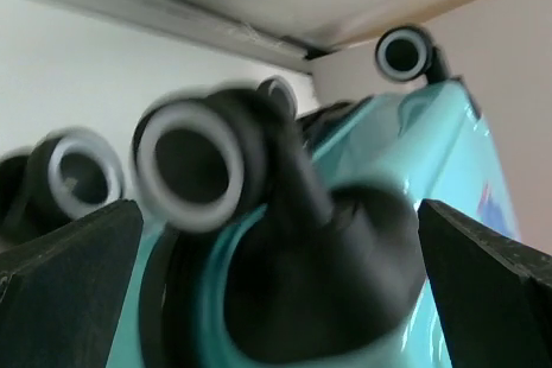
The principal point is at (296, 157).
Prompt: Estimate the offset from the camera to the wheel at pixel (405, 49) in cm, expressed along x right, y down, z forward.
Response: [10.3, -10.3, 44.1]

Prompt: Relative to the camera, what is the 3D location of the teal shell? Give three values in cm along the axes x right, y down, z forward.
Response: [7.1, -0.7, 26.6]

